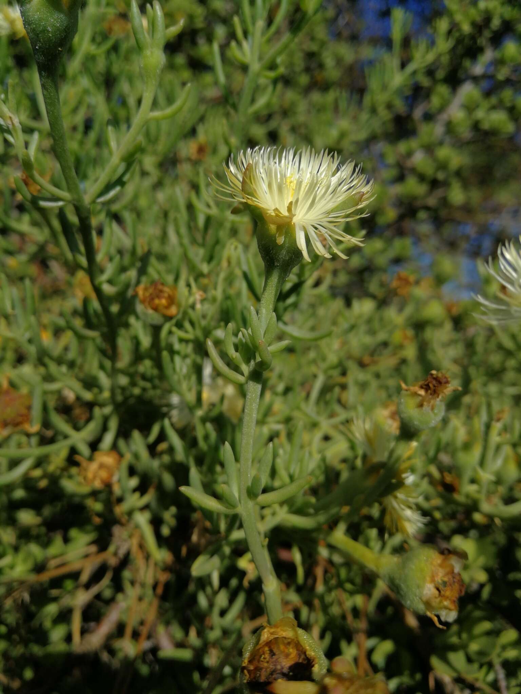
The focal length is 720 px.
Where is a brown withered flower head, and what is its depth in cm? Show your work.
Pixel: (280, 656)
Endpoints: (241, 667), (316, 646)
Size in the image = √((316 − 241)² + (667 − 646)²) = 78 px
Real size ≈ 1.5 cm
Depth = focal length × real size / size in the image = 720 × 1.5 / 78 = 13.8 cm
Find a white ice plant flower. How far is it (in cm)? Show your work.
Pixel: (300, 194)
Endpoints: (225, 168), (364, 215)
Size in the image = √((364 − 225)² + (215 − 168)²) = 147 px
Real size ≈ 3.2 cm
Depth = focal length × real size / size in the image = 720 × 3.2 / 147 = 15.7 cm
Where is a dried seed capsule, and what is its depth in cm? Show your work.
Pixel: (427, 582)
Endpoints: (390, 563), (458, 599)
Size in the image = √((458 − 390)² + (599 − 563)²) = 77 px
Real size ≈ 1.6 cm
Depth = focal length × real size / size in the image = 720 × 1.6 / 77 = 15.0 cm
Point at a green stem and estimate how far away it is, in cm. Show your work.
Pixel: (247, 457)
Endpoints: (267, 271), (269, 621)
Size in the image = √((269 − 267)² + (621 − 271)²) = 350 px
Real size ≈ 7.2 cm
Depth = focal length × real size / size in the image = 720 × 7.2 / 350 = 14.8 cm
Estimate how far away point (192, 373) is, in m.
0.223
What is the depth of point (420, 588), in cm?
15.3
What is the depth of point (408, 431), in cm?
17.0
